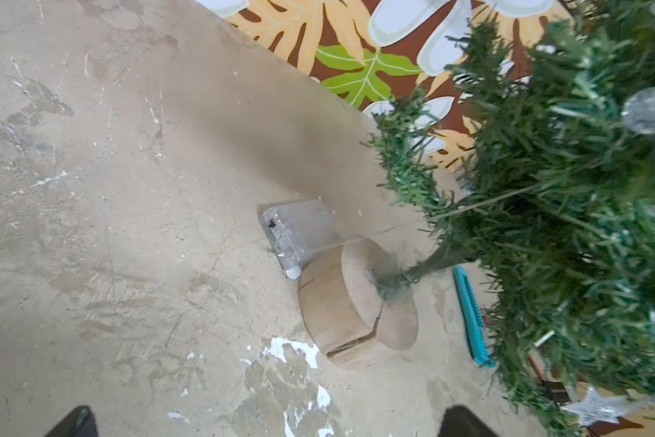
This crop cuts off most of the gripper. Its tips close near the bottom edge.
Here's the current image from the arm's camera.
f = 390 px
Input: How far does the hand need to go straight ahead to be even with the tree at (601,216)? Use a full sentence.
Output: The approach depth from the fingertips to the tree at (601,216) is about 3.4 in.
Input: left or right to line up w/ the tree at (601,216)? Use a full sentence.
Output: To center on the tree at (601,216), the arm must translate right.
